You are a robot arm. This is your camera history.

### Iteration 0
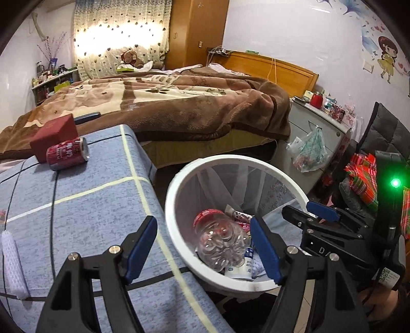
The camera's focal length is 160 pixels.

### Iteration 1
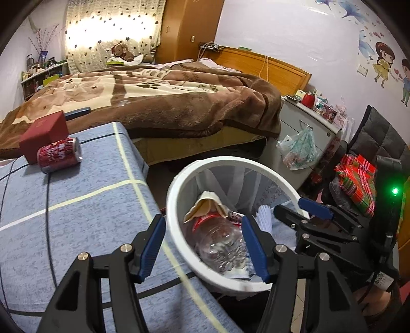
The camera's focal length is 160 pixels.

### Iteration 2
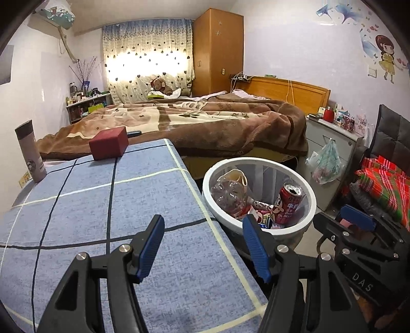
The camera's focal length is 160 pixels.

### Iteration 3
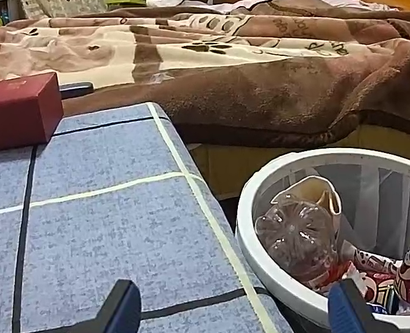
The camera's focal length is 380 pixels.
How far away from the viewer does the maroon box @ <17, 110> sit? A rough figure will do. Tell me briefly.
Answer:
Approximately 41cm.
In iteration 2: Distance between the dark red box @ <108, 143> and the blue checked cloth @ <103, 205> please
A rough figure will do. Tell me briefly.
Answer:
Estimated: 20cm.
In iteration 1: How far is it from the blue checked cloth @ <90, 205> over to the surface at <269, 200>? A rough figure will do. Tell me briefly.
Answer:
Around 33cm, point to point.
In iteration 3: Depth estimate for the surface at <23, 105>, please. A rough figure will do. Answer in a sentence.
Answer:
I'd estimate 41cm.
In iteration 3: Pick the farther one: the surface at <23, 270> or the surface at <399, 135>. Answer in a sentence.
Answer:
The surface at <399, 135> is further away.
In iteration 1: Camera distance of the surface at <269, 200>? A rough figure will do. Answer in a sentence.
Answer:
Its depth is about 31cm.
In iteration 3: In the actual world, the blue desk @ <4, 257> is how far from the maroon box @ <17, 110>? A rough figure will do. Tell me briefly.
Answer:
~21cm
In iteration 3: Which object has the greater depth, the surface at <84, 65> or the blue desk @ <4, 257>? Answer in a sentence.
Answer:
The farther one is the surface at <84, 65>.
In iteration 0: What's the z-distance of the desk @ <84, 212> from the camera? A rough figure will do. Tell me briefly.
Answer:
Looks like 17cm.
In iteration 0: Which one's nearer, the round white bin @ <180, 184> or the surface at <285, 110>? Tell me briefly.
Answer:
The round white bin @ <180, 184>, I think.
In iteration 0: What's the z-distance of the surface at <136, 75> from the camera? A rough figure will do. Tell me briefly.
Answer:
About 120cm.
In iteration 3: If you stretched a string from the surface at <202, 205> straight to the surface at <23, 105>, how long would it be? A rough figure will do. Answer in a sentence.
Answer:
The distance is about 25cm.
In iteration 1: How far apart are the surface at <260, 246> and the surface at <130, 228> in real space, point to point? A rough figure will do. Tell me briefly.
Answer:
Estimated: 15cm.
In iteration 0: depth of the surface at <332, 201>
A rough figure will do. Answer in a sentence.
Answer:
The surface at <332, 201> sits about 46cm away.
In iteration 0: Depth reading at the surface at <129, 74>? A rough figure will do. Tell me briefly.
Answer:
Roughly 120cm from the viewpoint.
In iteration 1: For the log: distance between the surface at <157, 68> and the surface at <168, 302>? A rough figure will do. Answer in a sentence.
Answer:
I get 176cm.
